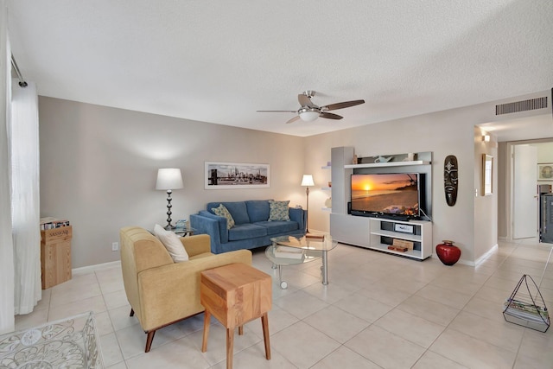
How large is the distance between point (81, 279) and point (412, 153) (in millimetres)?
5423

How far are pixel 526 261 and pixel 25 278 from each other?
6.69 m

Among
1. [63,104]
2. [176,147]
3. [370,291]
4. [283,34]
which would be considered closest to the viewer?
[283,34]

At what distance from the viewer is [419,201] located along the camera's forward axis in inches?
172

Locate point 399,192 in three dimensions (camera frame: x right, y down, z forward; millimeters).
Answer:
(2188, 138, 4578)

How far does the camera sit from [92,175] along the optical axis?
12.4 ft

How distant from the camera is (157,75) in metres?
2.79

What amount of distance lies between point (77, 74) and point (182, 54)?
1.36m

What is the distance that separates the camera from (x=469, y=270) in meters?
3.74

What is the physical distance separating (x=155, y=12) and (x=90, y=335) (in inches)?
82.2

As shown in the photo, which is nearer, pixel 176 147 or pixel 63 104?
pixel 63 104

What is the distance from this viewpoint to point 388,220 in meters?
4.52

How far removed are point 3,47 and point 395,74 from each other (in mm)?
3137

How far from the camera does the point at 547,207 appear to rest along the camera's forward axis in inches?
148

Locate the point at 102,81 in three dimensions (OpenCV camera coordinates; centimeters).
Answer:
(-199, -118, 295)

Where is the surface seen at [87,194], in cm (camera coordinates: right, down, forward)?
(-274, 15, 374)

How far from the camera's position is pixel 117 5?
1.71m

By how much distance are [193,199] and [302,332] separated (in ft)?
10.6

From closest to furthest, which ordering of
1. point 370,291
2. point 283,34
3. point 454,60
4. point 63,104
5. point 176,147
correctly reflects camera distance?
point 283,34
point 454,60
point 370,291
point 63,104
point 176,147

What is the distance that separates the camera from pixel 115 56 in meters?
2.38

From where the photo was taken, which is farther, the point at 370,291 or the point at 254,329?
the point at 370,291

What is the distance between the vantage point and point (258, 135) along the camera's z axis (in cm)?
565

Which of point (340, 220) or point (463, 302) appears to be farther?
point (340, 220)
